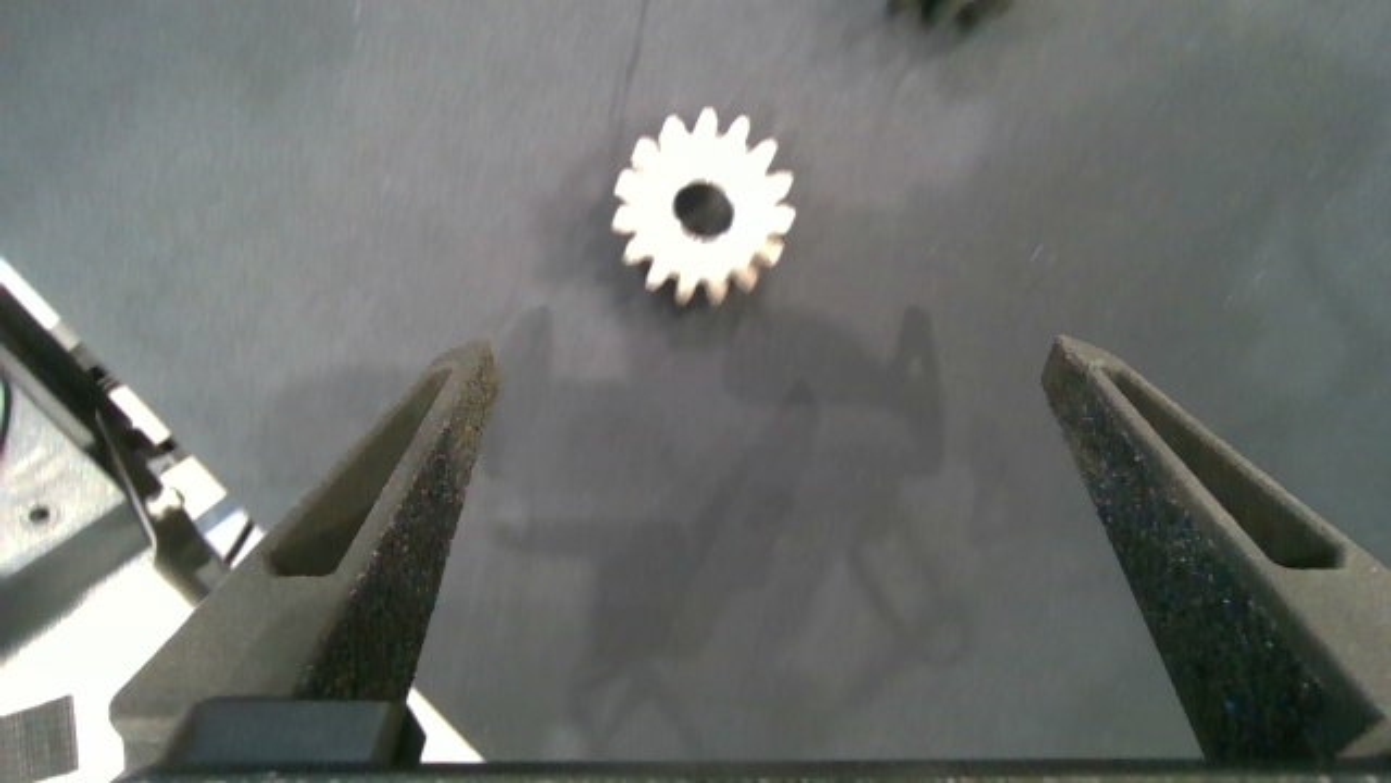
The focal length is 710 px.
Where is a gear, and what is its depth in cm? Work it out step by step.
Position in the image: (703, 216)
Edges: (704, 109), (704, 288)
Span in pixels = 288 − 109 = 179 px
True span ≈ 4.0 cm
Distance = focal length × true span ÷ span in pixels = 710 × 4.0 ÷ 179 = 15.9 cm
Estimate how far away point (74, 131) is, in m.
0.18
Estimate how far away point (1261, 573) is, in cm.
7.5
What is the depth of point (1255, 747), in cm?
7.5
